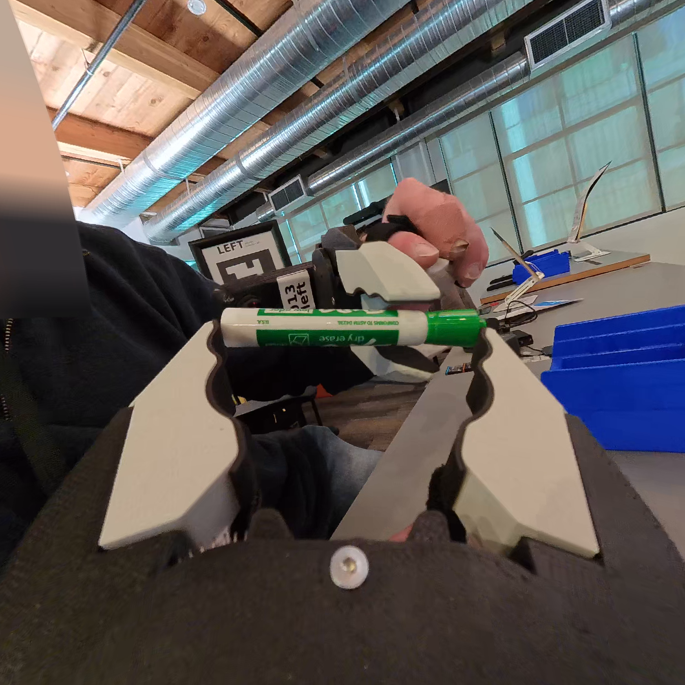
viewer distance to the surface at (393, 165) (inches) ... 197
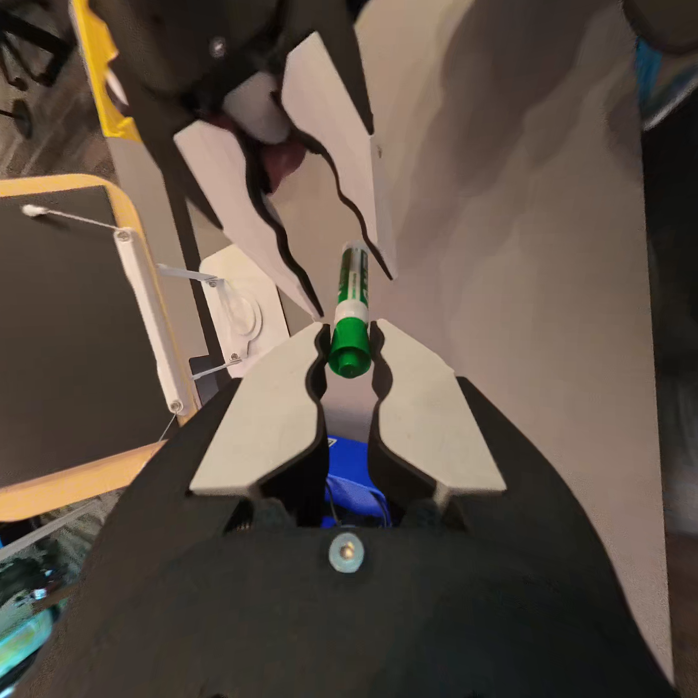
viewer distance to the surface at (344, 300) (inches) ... 6
